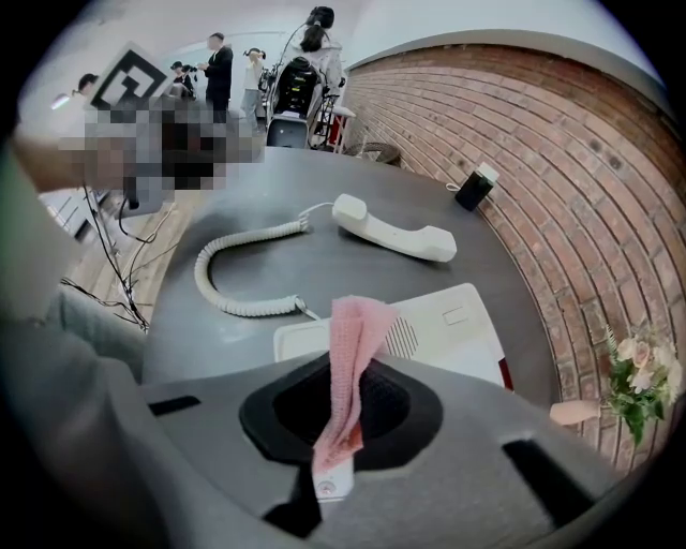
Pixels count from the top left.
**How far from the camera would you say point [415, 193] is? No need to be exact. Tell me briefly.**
40 centimeters, roughly.

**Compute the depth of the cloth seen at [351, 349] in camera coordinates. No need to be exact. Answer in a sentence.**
That's 9 centimeters.

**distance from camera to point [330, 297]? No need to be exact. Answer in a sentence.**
Point [330, 297] sits about 18 centimeters away.

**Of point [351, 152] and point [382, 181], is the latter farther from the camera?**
no

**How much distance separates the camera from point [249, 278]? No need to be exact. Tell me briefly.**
Close to 17 centimeters.

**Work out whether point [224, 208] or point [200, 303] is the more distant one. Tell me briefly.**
Probably point [224, 208].

